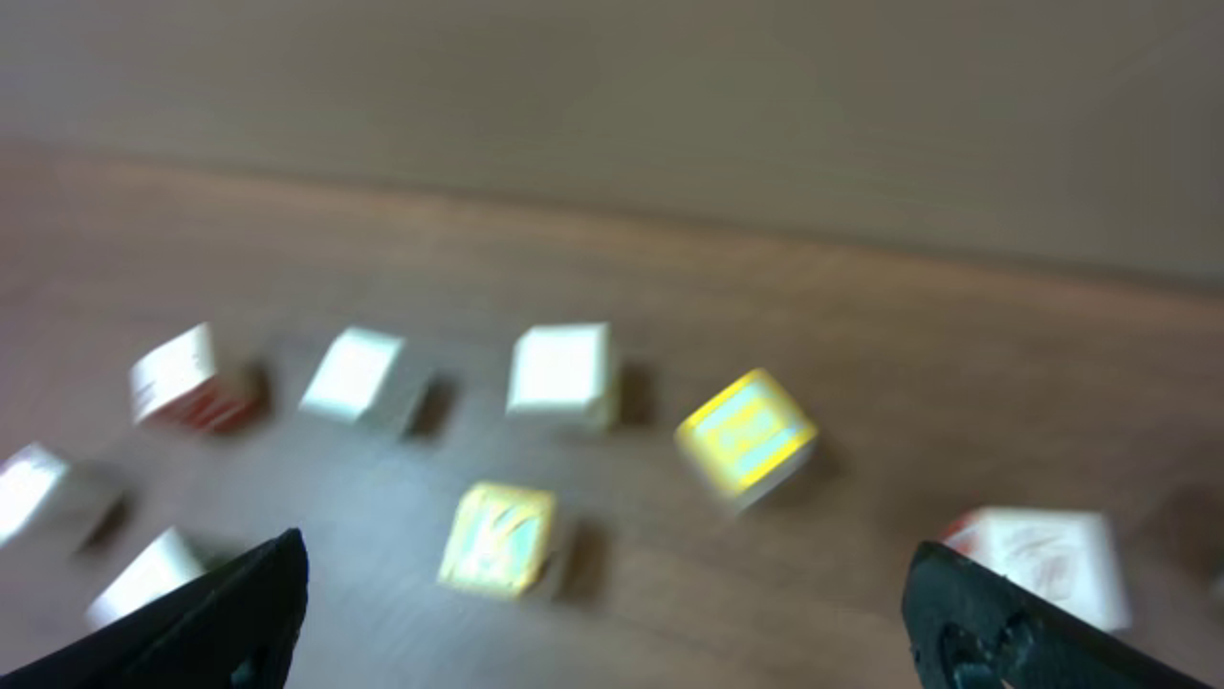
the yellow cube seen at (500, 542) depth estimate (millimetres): 200
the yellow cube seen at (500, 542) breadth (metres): 0.034
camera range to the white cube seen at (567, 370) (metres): 0.223
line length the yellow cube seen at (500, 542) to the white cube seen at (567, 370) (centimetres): 6.3
